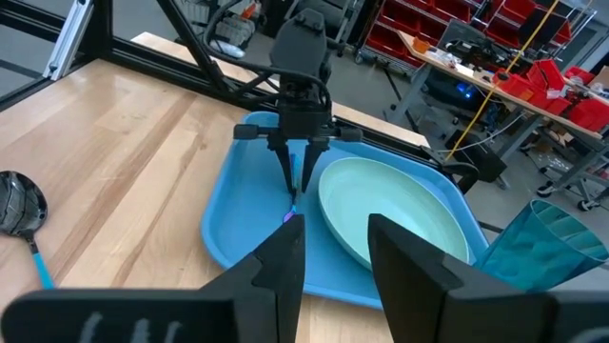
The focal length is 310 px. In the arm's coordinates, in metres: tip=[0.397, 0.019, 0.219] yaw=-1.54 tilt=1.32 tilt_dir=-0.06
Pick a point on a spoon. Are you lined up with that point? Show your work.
Spoon: at (22, 198)
Where the gripper would land, going straight down: below the image
Error right in the image ≈ -0.212 m
Error up in the image ≈ 0.128 m
Image right, in the arm's axes = (cos(yaw), sin(yaw)) = (cos(-1.54), sin(-1.54)) = (0.031, -1.000)
Image up, in the arm's axes = (-sin(yaw), cos(yaw)) = (1.000, 0.031)
Move = error right × image right + error up × image up = -0.212 × (0.031, -1.000) + 0.128 × (1.000, 0.031) = (0.121, 0.216) m
Goal = tip + move = (0.397, 0.019) + (0.121, 0.216) = (0.518, 0.235) m
Distance to move = √(0.121² + 0.216²) = 0.248 m
Lined up (within 0.02 m)? 0.248 ≥ 0.02, so no
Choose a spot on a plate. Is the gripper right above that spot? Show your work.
Plate: at (366, 189)
Where the gripper would land, going straight down: below the image
Error right in the image ≈ 0.170 m
Error up in the image ≈ 0.324 m
Image right, in the arm's axes = (cos(yaw), sin(yaw)) = (cos(-1.54), sin(-1.54)) = (0.031, -1.000)
Image up, in the arm's axes = (-sin(yaw), cos(yaw)) = (1.000, 0.031)
Move = error right × image right + error up × image up = 0.170 × (0.031, -1.000) + 0.324 × (1.000, 0.031) = (0.329, -0.160) m
Goal = tip + move = (0.397, 0.019) + (0.329, -0.160) = (0.726, -0.141) m
Distance to move = √(0.329² + (-0.160)²) = 0.366 m
Lined up (within 0.02 m)? 0.366 ≥ 0.02, so no
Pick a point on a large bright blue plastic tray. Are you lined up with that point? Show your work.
Large bright blue plastic tray: at (248, 206)
Where the gripper would land, going straight down: below the image
Error right in the image ≈ -0.014 m
Error up in the image ≈ 0.221 m
Image right, in the arm's axes = (cos(yaw), sin(yaw)) = (cos(-1.54), sin(-1.54)) = (0.031, -1.000)
Image up, in the arm's axes = (-sin(yaw), cos(yaw)) = (1.000, 0.031)
Move = error right × image right + error up × image up = -0.014 × (0.031, -1.000) + 0.221 × (1.000, 0.031) = (0.221, 0.021) m
Goal = tip + move = (0.397, 0.019) + (0.221, 0.021) = (0.618, 0.040) m
Distance to move = √(0.221² + 0.021²) = 0.222 m
Lined up (within 0.02 m)? 0.222 ≥ 0.02, so no
